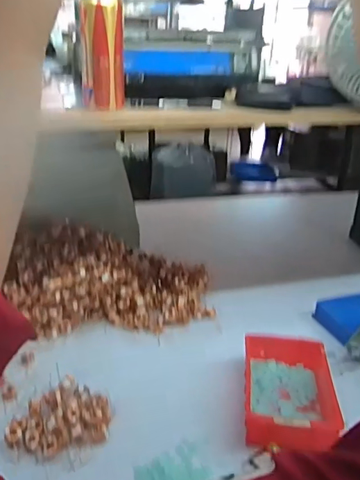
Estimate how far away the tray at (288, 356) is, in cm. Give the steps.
Edges: (292, 337), (292, 449)
Physical span ~ 17.4 cm
Span in the image = 449 - 337 = 112 px
Focal length ~ 470 px
Distance from the camera = focal length * physical span / span in the image = 470 * 17.4 / 112 = 73.0 cm
